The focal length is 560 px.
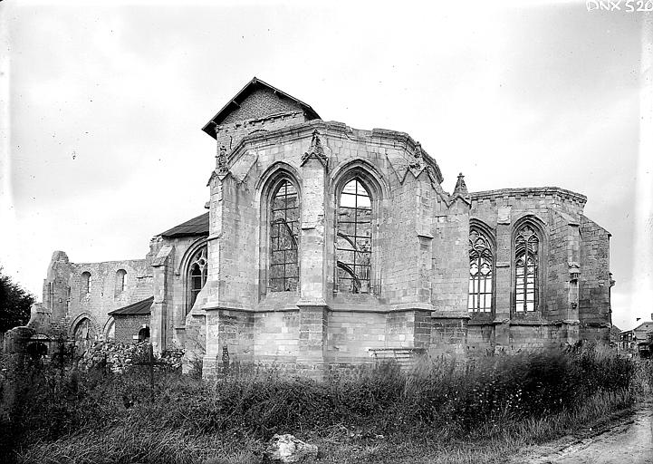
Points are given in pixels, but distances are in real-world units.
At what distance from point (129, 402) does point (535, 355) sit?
8258mm

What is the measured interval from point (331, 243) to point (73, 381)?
6940mm

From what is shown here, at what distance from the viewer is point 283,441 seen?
929 cm

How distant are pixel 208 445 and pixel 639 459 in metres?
6.93

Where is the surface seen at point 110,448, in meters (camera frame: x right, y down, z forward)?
(-3.22, 3.22, 8.41)

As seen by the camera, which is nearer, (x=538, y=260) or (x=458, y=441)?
(x=458, y=441)

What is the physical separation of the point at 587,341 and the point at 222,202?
1365 centimetres

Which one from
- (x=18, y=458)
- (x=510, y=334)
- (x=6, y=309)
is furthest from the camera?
(x=6, y=309)

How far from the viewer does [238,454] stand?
8969 millimetres

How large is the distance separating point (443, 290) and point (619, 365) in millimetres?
4930

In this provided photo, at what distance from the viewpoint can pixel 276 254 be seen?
15.6m

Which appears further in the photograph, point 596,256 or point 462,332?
point 596,256

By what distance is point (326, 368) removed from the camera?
13.5 meters

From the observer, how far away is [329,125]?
48.8 feet

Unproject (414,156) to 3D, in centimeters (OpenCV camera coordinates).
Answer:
(248, -213, 1589)

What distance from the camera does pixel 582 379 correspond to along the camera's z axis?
1286 cm

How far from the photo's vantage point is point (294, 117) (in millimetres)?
25172

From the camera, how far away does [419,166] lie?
14797 mm

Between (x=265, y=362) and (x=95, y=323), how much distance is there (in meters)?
23.2

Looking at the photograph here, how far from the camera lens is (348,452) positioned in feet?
30.4

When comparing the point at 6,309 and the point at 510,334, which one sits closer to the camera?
the point at 510,334

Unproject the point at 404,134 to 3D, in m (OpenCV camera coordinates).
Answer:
(2.14, -2.67, 15.47)

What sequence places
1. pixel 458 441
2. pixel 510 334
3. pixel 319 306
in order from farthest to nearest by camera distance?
pixel 510 334
pixel 319 306
pixel 458 441
